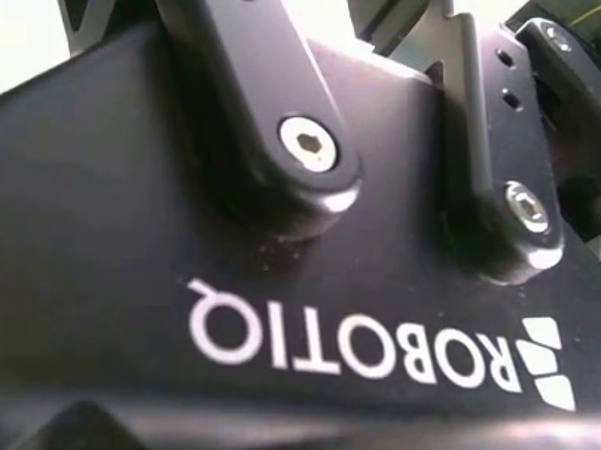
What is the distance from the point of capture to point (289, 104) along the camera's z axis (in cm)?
7.7

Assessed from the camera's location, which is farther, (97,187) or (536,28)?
(536,28)

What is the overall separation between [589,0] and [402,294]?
1.654 meters

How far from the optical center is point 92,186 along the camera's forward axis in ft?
0.220

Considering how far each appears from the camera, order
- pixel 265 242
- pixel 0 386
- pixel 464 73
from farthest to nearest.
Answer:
pixel 464 73
pixel 265 242
pixel 0 386

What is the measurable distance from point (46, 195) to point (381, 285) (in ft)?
0.141

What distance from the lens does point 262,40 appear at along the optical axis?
0.268 feet

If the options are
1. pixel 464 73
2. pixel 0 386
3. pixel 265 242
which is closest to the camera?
pixel 0 386

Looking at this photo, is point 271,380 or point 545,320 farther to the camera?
point 545,320

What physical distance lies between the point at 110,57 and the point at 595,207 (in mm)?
102

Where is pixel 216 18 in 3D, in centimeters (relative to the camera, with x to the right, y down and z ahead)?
(-1.1, -2.8, 7.9)

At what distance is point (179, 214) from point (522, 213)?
51 millimetres

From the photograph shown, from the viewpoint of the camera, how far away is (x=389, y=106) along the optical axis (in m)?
0.100

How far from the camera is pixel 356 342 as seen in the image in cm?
7.3

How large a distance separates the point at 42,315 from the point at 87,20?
2.83 inches

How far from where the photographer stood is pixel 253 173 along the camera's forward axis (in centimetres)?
7.0

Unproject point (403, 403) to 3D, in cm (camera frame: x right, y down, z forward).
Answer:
(1.2, 2.1, 7.1)

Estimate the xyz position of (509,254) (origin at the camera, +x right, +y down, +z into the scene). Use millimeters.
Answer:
(30, 4, 86)

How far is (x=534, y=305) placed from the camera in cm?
9.2

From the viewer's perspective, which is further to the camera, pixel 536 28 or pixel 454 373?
pixel 536 28

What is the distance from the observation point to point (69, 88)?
0.073 metres

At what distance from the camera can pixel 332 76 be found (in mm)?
97

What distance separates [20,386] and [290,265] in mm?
33
